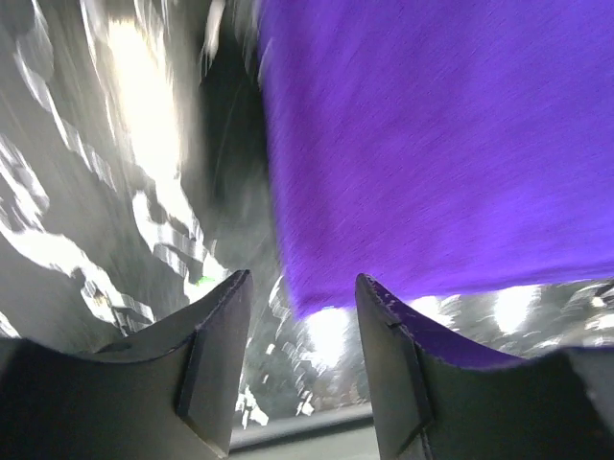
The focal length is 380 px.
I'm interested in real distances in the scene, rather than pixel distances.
Q: how far apart the spot at column 111, row 57 and the spot at column 582, row 126
A: About 21.2 cm
Q: is the camera less than 30 cm away from the spot at column 582, row 126
A: Yep
Q: Quick check: how far is the spot at column 531, row 91 from the spot at column 276, row 336?
A: About 18.6 cm
Q: At what distance from the camera does the spot at column 6, row 306 appear?
A: About 18.3 cm
Q: Camera distance of the spot at column 237, row 428?
A: About 27.7 cm
Q: Distance of the spot at column 237, row 428 relative to the spot at column 25, row 141?
A: About 23.2 cm
Q: I want to know how far the spot at column 111, row 57 is from the camera.
A: About 13.4 cm
